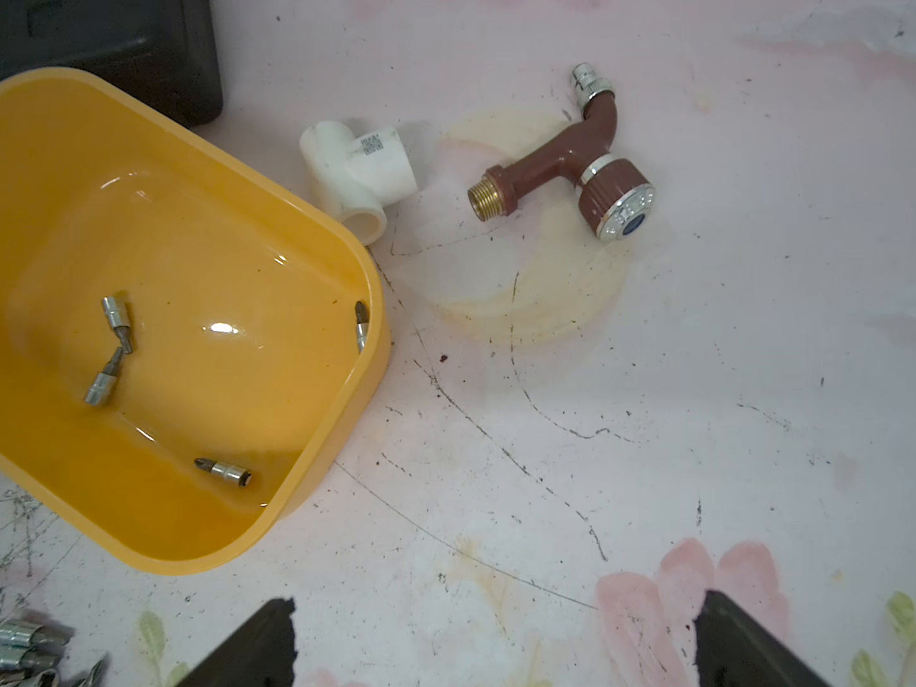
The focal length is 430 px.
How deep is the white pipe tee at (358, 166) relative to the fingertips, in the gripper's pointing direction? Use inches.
The white pipe tee at (358, 166): 7.9 inches.
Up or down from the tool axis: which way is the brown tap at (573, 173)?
For pointing at the brown tap at (573, 173), the required vertical shift in the end effector's frame is up.
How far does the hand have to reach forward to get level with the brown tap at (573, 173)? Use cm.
21.5 centimetres more.
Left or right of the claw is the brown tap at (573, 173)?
From what I can see, right.
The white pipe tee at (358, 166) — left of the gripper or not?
yes
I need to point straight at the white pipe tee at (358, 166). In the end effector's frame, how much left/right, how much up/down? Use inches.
Shift 3.0 inches to the left and 3.1 inches up.
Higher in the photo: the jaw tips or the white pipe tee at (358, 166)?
The white pipe tee at (358, 166) is higher in the photo.
